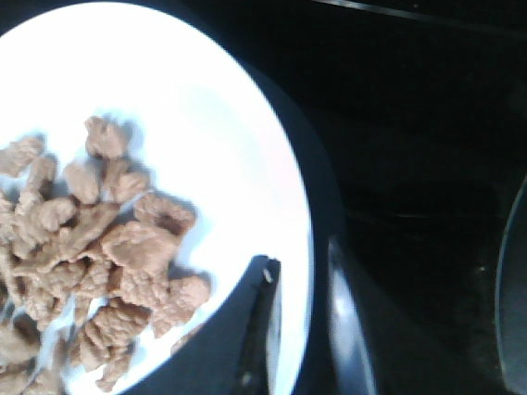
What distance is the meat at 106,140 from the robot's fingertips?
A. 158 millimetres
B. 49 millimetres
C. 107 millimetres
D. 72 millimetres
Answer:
C
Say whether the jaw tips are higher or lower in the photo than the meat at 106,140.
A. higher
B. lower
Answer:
B
